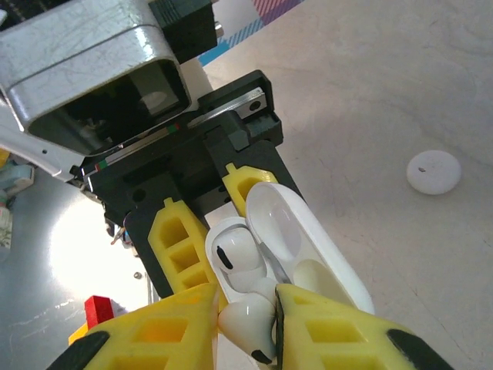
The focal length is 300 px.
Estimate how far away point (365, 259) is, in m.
0.326
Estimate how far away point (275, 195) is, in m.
0.102
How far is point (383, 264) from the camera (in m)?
0.316
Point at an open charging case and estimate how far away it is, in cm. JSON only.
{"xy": [312, 250], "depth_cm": 9.1}
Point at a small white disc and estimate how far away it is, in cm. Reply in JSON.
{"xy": [434, 171], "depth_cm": 31.3}
